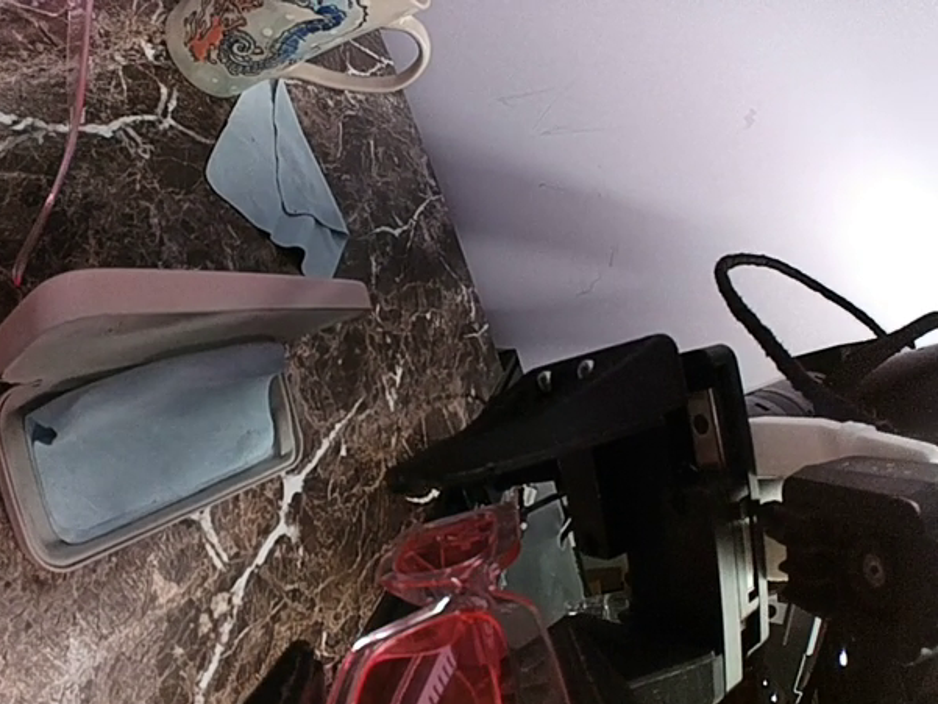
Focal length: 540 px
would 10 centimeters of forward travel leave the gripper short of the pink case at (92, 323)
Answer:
no
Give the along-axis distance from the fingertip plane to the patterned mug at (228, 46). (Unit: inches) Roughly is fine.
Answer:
9
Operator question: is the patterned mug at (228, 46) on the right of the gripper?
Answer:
no
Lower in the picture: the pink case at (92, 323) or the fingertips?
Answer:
the fingertips
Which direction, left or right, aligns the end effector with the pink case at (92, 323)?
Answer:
left
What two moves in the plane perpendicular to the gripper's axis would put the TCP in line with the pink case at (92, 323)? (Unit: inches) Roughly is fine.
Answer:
4 to the left / 2 up
